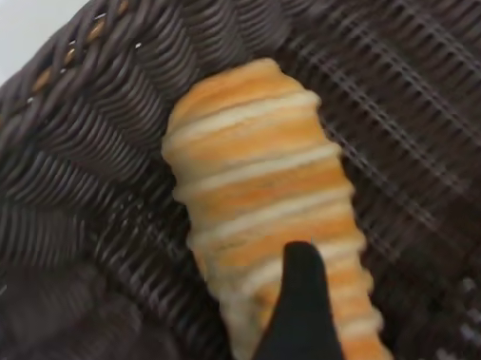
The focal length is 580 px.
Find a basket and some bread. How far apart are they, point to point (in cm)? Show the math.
Basket: at (55, 265), depth ≈ 24.0 cm
Bread: at (262, 182), depth ≈ 22.0 cm
Difference in the image plane ≈ 9.1 cm
Depth difference = 24.0 - 22.0 = 2.0 cm
Distance = √(difference in the image plane² + depth difference²) = √(9.1² + 2.0²) = 9.3 cm
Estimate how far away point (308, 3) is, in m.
0.263
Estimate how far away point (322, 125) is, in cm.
26.6
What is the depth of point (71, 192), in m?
0.242
